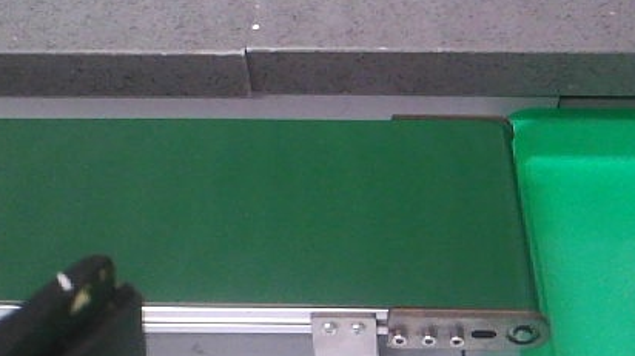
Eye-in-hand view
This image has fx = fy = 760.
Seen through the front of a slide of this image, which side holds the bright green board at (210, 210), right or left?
Left.
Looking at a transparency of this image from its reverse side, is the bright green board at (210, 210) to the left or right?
Right.
